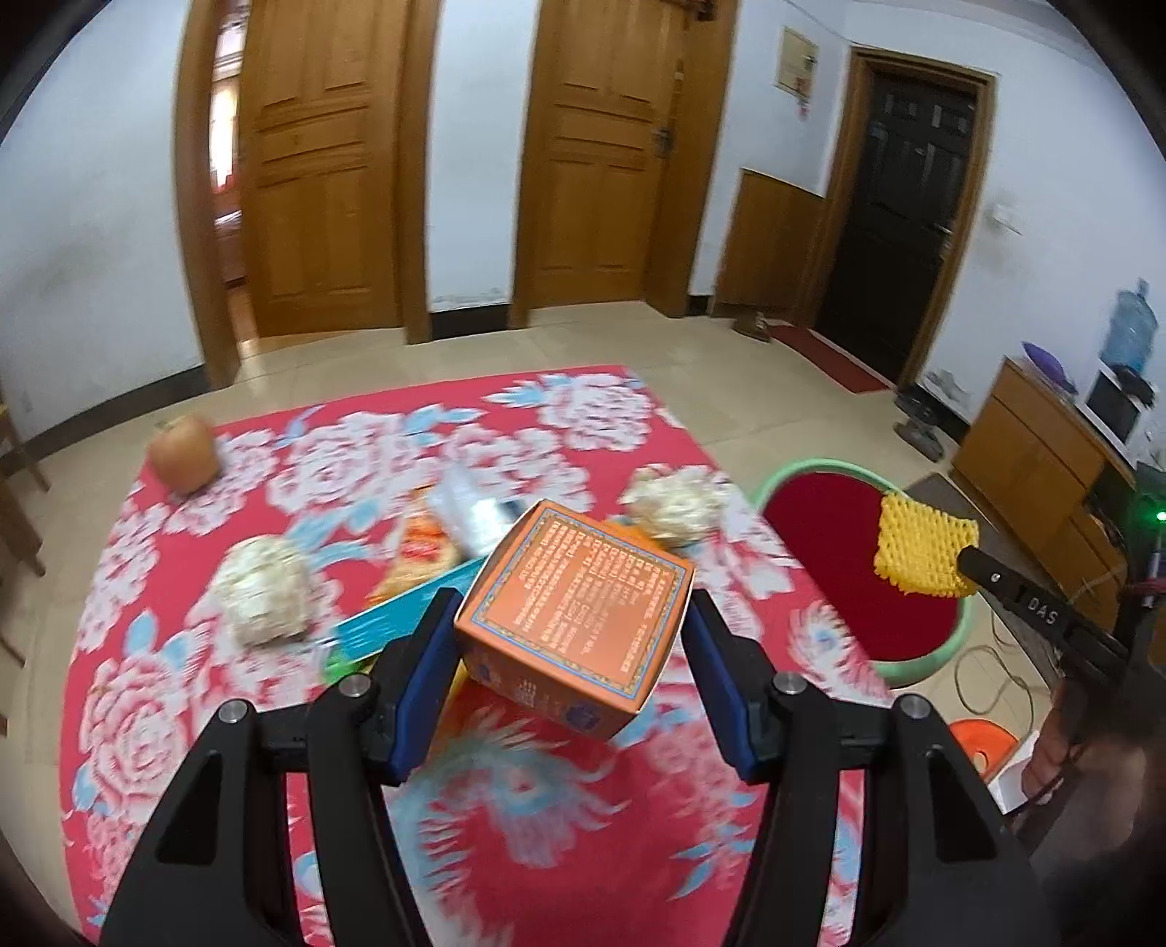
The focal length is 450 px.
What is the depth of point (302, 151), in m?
1.193
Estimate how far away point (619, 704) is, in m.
0.088
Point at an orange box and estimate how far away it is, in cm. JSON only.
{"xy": [568, 619], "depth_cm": 10.1}
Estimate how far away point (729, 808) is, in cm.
16.8
